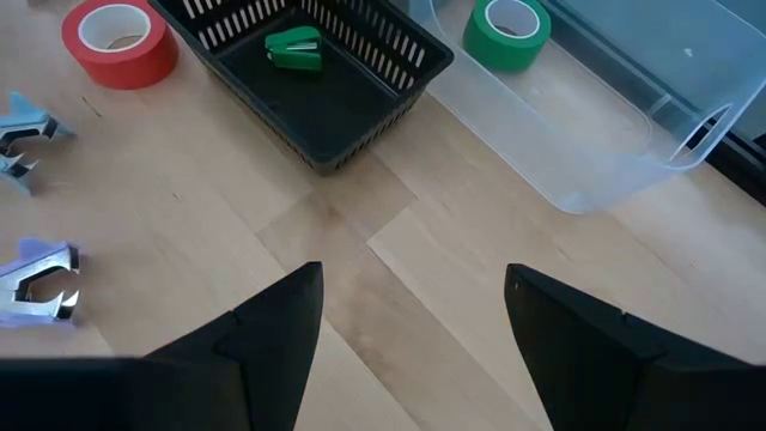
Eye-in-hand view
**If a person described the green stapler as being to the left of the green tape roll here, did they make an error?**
no

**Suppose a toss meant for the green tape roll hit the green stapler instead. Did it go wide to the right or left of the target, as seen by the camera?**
left

